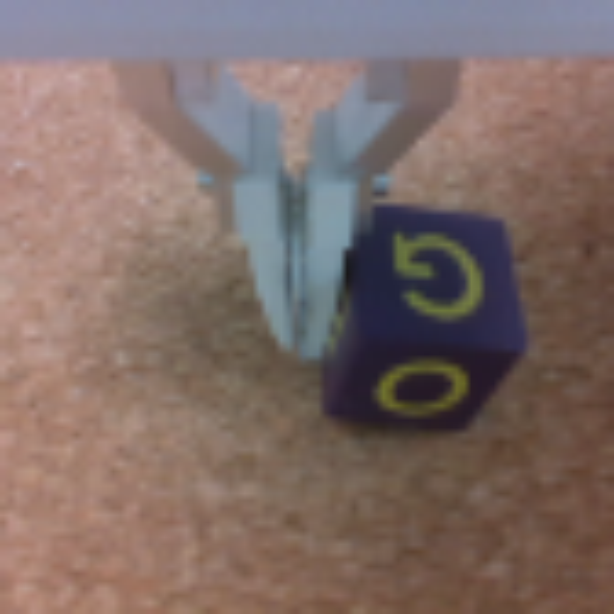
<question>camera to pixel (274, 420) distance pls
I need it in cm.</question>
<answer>18.3 cm.</answer>
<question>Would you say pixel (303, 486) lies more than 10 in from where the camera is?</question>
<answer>Nope.</answer>
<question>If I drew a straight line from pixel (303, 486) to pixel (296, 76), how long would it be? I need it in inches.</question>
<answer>5.6 in.</answer>
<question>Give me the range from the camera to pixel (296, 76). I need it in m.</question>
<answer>0.254 m.</answer>
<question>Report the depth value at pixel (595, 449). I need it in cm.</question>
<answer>17.2 cm.</answer>
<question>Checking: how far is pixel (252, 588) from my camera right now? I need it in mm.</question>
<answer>162 mm.</answer>
